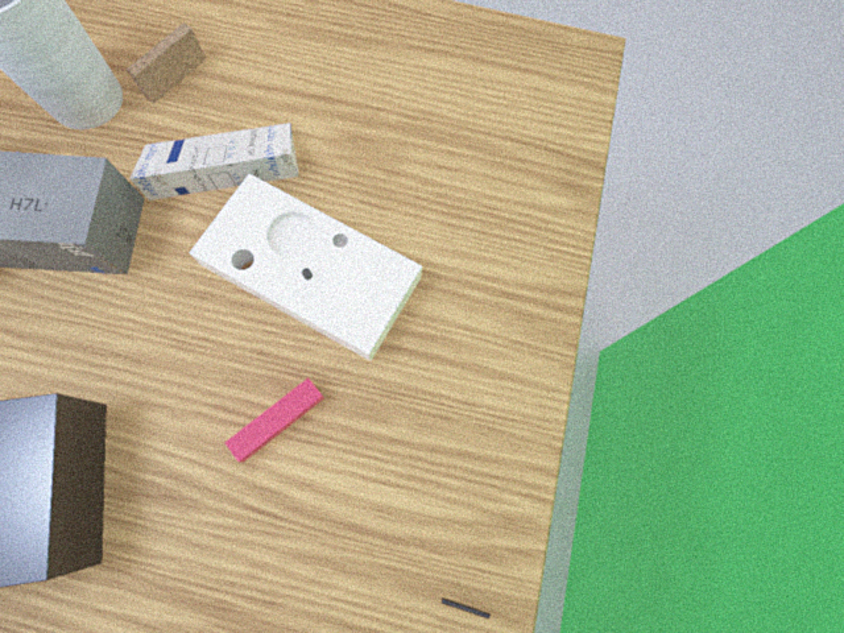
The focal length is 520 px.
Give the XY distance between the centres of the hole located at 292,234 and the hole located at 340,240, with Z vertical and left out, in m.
about 0.033 m

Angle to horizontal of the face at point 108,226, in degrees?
about 90°

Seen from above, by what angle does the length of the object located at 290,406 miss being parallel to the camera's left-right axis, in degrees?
about 40°

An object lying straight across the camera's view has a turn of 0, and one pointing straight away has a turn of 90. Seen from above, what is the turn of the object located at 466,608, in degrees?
about 17°

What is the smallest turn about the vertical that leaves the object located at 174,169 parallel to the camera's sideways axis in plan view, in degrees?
about 12°

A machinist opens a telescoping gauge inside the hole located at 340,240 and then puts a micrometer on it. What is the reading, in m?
about 0.011 m

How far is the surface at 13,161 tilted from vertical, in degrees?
about 90°

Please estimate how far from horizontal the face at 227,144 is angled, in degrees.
about 32°

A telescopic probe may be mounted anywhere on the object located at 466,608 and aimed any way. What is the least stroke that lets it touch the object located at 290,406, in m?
about 0.141 m

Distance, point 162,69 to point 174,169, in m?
about 0.093 m

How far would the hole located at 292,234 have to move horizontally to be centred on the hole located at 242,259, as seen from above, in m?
about 0.037 m

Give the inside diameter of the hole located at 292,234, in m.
about 0.035 m

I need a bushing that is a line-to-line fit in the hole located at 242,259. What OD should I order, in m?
about 0.016 m

